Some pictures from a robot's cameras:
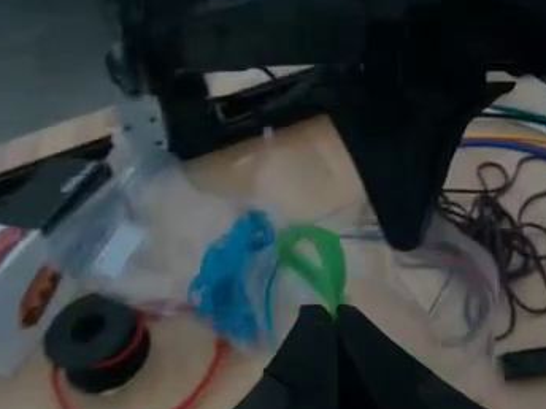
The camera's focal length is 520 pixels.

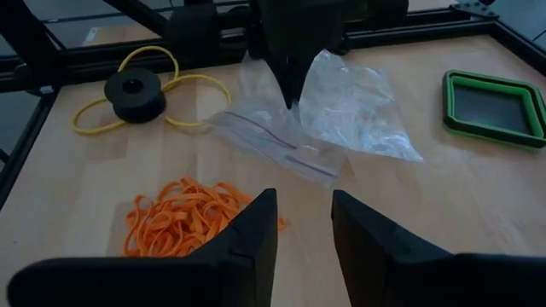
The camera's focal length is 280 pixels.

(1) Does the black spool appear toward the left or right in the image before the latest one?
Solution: Left
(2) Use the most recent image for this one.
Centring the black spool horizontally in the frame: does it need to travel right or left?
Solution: Right
